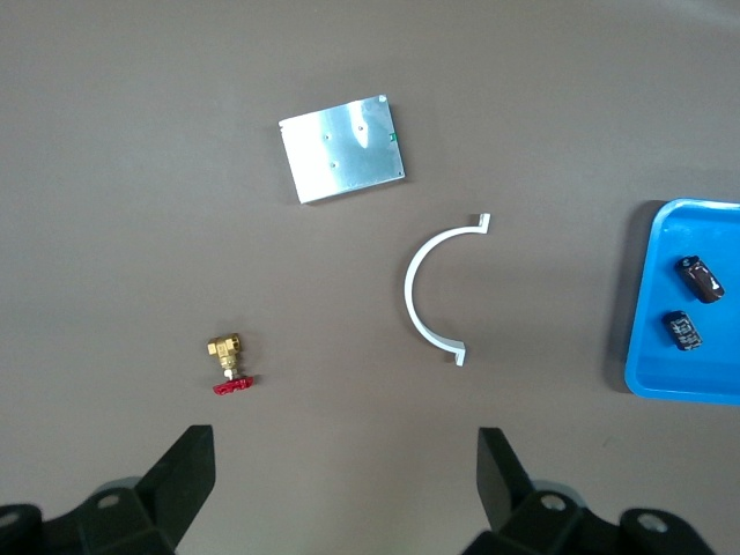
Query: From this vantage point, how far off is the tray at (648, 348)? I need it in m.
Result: around 0.612 m
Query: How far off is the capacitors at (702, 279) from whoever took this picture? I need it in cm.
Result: around 57.0 cm
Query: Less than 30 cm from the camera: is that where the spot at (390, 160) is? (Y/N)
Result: N
